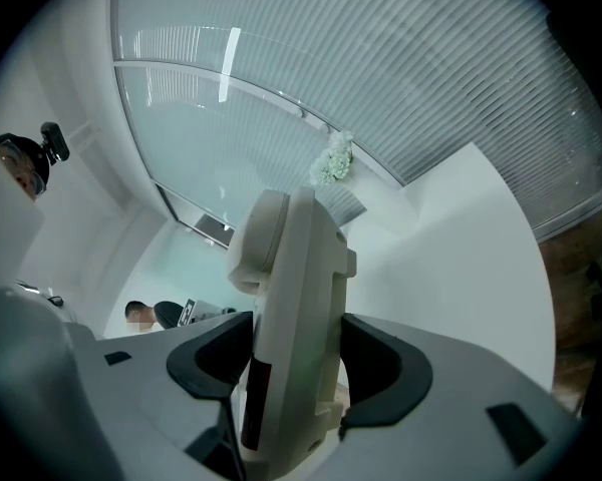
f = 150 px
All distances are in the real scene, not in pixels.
Pixel (218, 117) and pixel (346, 185) are 62 cm apart.
Pixel (334, 335) and pixel (186, 192) are 146 cm apart.
Pixel (370, 140) and pixel (313, 119) are 19 cm apart.
The camera sees pixel (313, 119) at a depth of 40 cm.
The range from the camera to pixel (334, 335) is 9 cm.
Pixel (363, 182) sits 31 cm from the camera.
